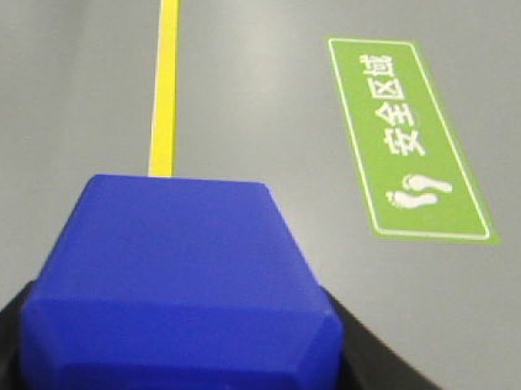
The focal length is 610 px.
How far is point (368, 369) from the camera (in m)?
0.092
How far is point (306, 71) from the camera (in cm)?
181.0
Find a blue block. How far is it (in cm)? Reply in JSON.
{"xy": [180, 318], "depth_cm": 9.5}
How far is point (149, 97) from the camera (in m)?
1.676
